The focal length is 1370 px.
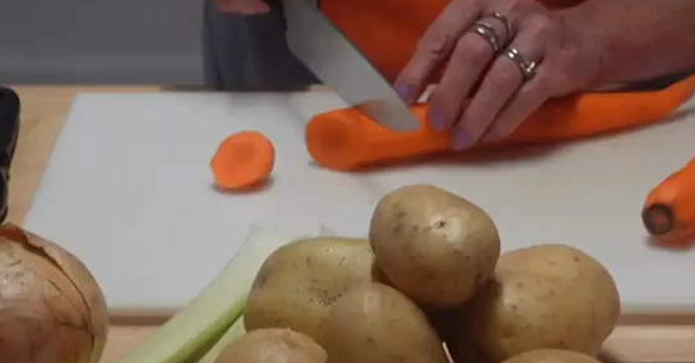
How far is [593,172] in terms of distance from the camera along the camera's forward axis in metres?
1.08

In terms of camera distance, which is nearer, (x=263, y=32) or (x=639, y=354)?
(x=639, y=354)

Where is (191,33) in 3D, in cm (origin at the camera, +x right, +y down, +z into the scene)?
(-25, -24, 221)

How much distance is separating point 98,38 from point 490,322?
159 cm

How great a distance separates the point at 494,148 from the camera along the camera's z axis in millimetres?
1137

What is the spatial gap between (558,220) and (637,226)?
59mm

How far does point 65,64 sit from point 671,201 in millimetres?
1465

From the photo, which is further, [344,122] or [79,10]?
[79,10]

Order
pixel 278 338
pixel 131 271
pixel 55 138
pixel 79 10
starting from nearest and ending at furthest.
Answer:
pixel 278 338, pixel 131 271, pixel 55 138, pixel 79 10

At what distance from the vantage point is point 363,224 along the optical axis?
1021 mm

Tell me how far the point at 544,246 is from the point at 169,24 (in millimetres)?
1495

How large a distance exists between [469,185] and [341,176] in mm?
103

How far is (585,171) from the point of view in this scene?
109 centimetres

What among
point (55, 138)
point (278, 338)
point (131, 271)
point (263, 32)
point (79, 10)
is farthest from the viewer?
point (79, 10)

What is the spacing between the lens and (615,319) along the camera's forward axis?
2.51 feet

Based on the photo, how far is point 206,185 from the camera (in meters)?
1.08

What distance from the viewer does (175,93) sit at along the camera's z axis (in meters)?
1.25

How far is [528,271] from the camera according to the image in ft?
2.45

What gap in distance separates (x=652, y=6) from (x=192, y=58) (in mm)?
1112

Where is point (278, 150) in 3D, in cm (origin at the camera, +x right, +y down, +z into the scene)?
(-6, -3, 114)

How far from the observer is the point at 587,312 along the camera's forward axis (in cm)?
74

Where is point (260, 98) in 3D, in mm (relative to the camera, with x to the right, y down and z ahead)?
(-78, -75, 1241)

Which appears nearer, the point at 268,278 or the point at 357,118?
the point at 268,278
